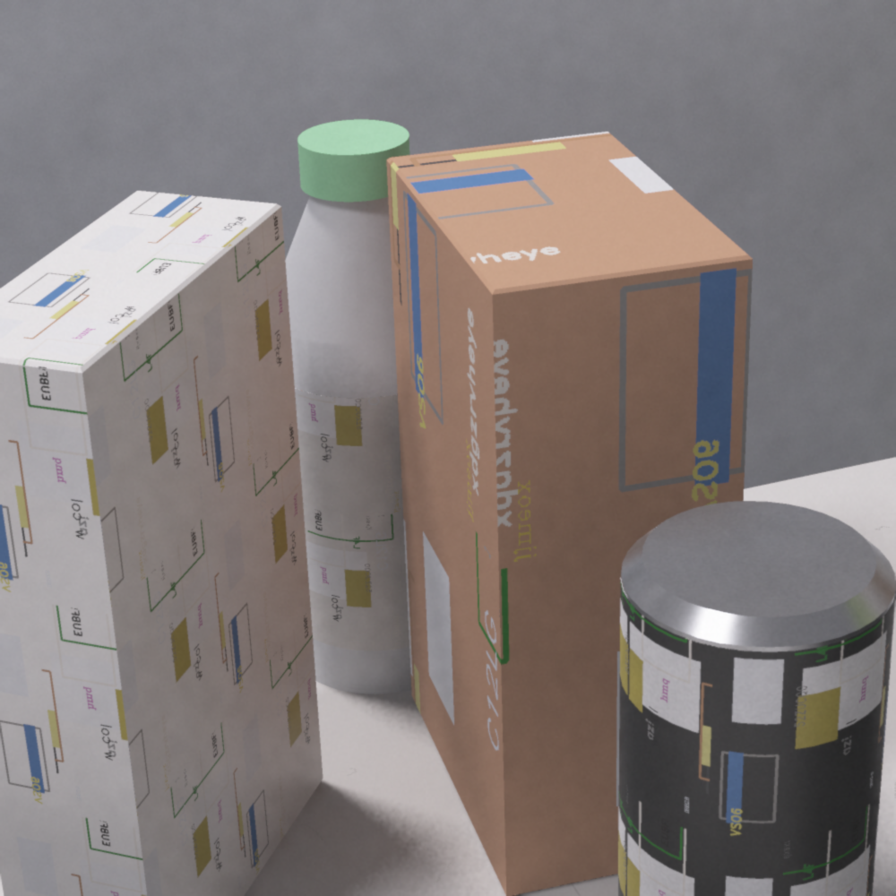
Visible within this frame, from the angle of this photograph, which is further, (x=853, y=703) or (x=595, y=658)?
(x=595, y=658)

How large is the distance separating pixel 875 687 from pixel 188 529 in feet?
0.518

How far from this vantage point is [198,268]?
1.464 ft

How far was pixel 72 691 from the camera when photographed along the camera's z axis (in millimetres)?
439

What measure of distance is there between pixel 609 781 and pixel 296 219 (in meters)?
0.526

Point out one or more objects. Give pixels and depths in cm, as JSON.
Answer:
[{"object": "box", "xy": [549, 460], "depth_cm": 45.9}]

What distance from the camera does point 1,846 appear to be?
1.537 feet

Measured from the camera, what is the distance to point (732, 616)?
0.375 metres

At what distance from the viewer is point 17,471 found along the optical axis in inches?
16.43

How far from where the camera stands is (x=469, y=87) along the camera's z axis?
3.223 feet

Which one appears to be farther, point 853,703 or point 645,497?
point 645,497

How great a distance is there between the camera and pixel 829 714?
0.381 meters

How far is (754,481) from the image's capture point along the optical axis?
1.144 meters

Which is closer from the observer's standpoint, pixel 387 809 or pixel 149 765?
pixel 149 765

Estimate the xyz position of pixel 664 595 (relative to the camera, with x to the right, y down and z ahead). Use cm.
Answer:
(4.1, 2.8, 38.3)

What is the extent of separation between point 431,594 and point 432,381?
0.068 metres

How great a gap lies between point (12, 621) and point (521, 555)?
0.380ft

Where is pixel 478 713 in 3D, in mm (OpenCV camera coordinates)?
(8, 67, 510)
